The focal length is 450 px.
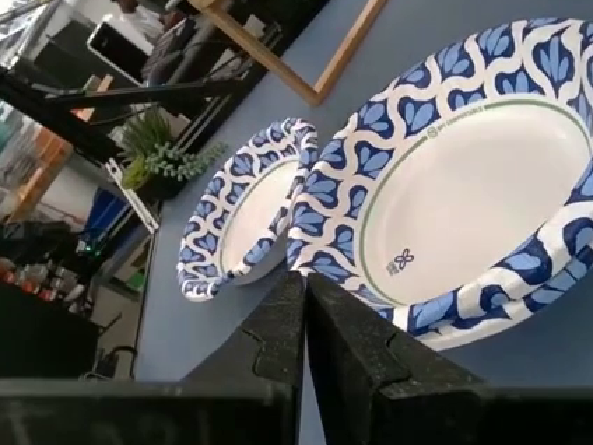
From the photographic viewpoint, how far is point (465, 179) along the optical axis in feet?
0.823

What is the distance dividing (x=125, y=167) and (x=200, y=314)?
40.6 centimetres

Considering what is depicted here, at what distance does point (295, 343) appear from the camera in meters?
0.069

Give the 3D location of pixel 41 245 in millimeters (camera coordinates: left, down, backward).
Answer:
(492, 45, -838)

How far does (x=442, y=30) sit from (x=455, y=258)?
0.831 ft

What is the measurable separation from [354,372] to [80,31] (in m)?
4.565

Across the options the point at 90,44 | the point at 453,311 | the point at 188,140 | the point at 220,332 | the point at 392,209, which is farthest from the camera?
the point at 90,44

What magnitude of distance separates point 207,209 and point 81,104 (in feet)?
1.315

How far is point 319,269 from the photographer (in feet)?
0.792

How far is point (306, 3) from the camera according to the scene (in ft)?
2.185

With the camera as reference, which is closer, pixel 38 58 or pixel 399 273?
pixel 399 273

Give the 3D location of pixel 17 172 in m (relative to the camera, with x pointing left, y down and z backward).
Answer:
(1.545, -0.275, -2.387)

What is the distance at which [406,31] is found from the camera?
0.440 meters

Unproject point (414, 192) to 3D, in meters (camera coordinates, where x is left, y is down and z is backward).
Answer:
(-0.068, -0.018, -0.269)

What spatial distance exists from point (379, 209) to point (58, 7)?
176.58 inches

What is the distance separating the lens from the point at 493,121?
26.1 cm

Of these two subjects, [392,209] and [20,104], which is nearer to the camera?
[392,209]

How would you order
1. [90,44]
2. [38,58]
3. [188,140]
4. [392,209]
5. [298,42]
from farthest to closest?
[38,58] → [90,44] → [188,140] → [298,42] → [392,209]

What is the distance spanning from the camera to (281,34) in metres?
0.686

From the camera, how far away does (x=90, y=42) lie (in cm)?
180.1

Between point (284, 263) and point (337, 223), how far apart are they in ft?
0.402

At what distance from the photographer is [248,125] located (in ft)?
2.139

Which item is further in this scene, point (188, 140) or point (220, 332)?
point (188, 140)
